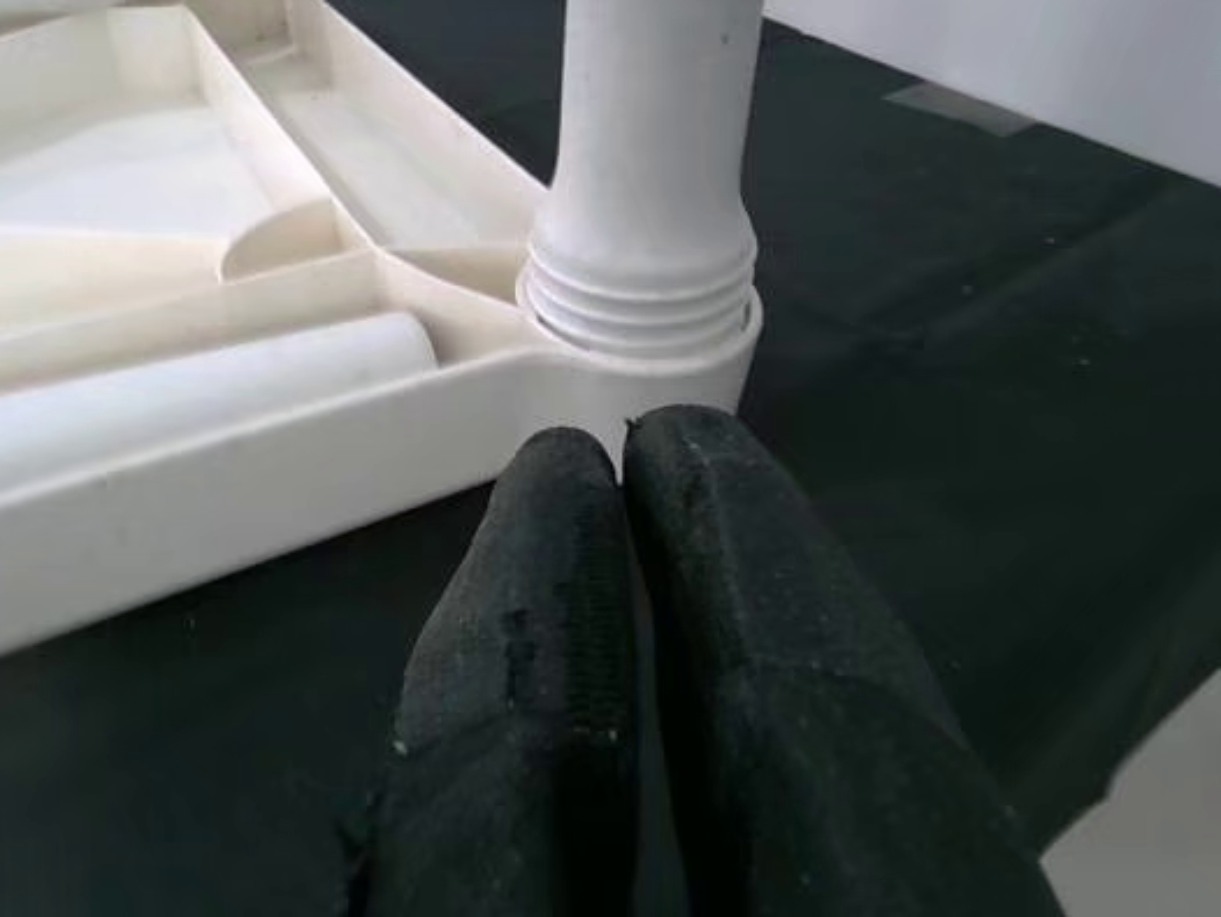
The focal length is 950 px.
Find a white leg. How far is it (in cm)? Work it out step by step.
Position in the image: (641, 242)
Endpoints: (563, 115), (746, 126)
Size in the image = √((746 − 563)² + (126 − 115)²) = 183 px
Physical size ≈ 3.7 cm
Distance from the camera = focal length × physical size ÷ size in the image = 950 × 3.7 ÷ 183 = 19.2 cm
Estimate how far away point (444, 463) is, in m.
0.207
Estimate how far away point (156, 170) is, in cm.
34.7
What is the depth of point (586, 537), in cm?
7.5
